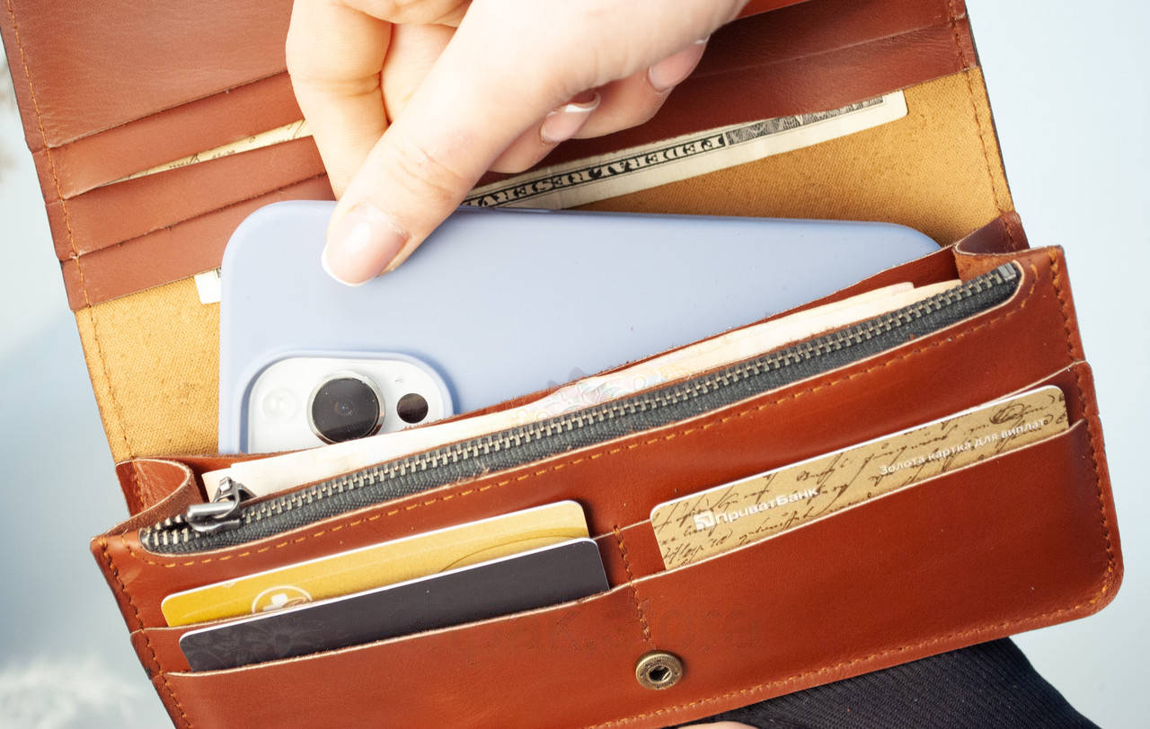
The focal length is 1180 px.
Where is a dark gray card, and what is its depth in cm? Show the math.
Location: (403, 609)
Edges: (187, 654), (600, 564)
Span in the image = √((600 - 187)² + (654 - 564)²) = 423 px
True span ≈ 8.2 cm
Distance = focal length × true span / span in the image = 1180 × 8.2 / 423 = 22.9 cm
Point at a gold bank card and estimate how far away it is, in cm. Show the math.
Location: (381, 564)
Edges: (163, 615), (584, 519)
Span in the image = √((584 - 163)² + (615 - 519)²) = 432 px
True span ≈ 8.3 cm
Distance = focal length × true span / span in the image = 1180 × 8.3 / 432 = 22.7 cm
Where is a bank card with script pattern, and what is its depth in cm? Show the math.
Location: (851, 475)
Edges: (658, 540), (1065, 406)
Span in the image = √((1065 - 658)² + (540 - 406)²) = 428 px
True span ≈ 8.3 cm
Distance = focal length × true span / span in the image = 1180 × 8.3 / 428 = 22.9 cm
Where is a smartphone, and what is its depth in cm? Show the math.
Location: (496, 311)
Edges: (220, 356), (933, 241)
Span in the image = √((933 - 220)² + (356 - 241)²) = 722 px
True span ≈ 15.9 cm
Distance = focal length × true span / span in the image = 1180 × 15.9 / 722 = 26.0 cm
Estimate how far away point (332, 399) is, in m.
0.259
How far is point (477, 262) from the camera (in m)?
0.261
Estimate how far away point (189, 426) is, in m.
0.285
